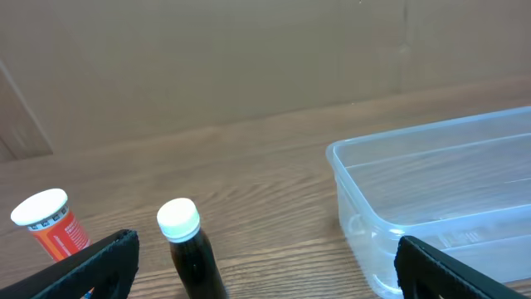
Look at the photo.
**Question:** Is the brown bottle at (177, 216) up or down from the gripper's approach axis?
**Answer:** You'd move down.

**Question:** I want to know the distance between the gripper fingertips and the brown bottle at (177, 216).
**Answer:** Distance is 127 millimeters.

